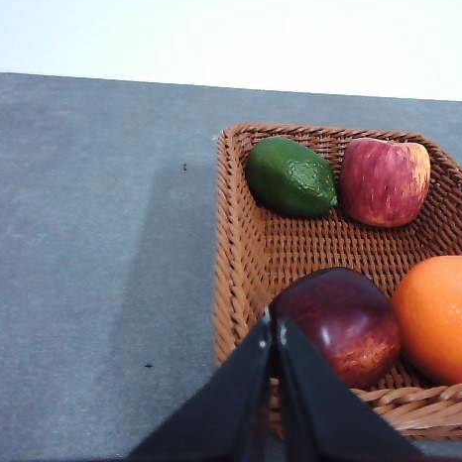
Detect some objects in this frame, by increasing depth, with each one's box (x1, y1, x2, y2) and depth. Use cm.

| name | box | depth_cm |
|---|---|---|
| red apple | [270, 268, 400, 389] | 20.2 |
| red apple | [339, 138, 430, 227] | 33.6 |
| green avocado | [245, 136, 337, 217] | 35.0 |

